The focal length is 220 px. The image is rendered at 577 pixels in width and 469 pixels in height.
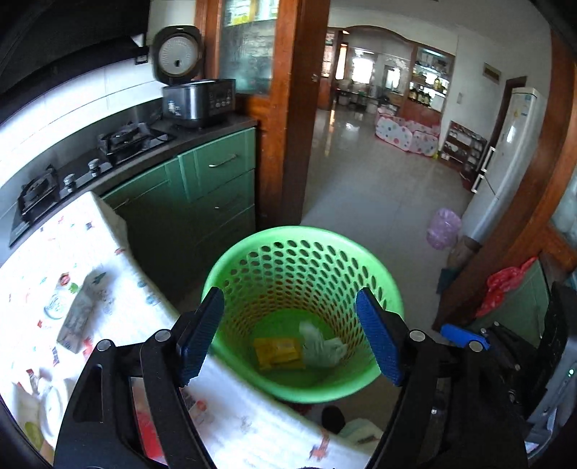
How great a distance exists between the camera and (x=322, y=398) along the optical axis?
18.2 cm

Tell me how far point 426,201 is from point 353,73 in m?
4.270

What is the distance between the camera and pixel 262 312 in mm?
460

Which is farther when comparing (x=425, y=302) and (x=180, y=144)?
(x=425, y=302)

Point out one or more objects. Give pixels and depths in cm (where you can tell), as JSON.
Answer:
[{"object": "table", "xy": [108, 259], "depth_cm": 26.1}, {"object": "small carton", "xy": [81, 310]}, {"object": "gas hob", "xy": [122, 140], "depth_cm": 62.1}, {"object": "yellow packet", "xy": [277, 353], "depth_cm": 40.4}, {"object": "rice cooker", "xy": [196, 97], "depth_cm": 65.2}, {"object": "green perforated basket", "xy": [306, 259], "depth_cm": 40.4}]

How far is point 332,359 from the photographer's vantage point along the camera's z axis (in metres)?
0.360

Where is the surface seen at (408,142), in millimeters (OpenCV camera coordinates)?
(1878, -1436, 2961)

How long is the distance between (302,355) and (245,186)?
84.0 centimetres

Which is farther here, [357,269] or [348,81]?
[348,81]

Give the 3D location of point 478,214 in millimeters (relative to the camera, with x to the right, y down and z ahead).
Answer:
(1427, -140, 1236)

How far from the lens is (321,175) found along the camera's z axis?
2.108 meters

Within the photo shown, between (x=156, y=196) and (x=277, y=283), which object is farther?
(x=156, y=196)

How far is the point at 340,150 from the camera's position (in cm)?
266.7

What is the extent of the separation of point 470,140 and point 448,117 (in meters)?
0.541

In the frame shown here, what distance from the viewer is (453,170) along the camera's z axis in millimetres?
2969

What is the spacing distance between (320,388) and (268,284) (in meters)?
0.250

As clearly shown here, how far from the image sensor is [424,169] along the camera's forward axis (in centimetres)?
266.8

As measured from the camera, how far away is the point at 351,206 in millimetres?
1766
